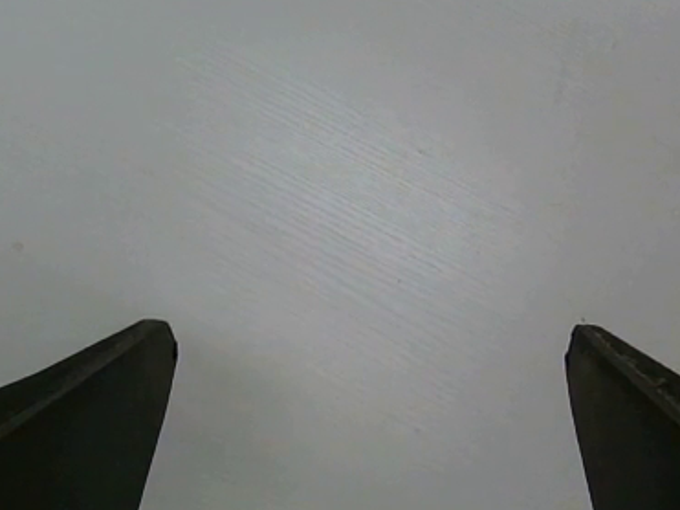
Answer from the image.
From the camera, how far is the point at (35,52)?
42.5 centimeters.

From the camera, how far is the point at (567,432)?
45.9 centimeters.

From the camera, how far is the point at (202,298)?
42.8 centimeters.

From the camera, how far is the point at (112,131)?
42.8 centimeters.

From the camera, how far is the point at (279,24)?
45.3 centimeters.

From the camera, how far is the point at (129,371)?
12.9 centimeters.

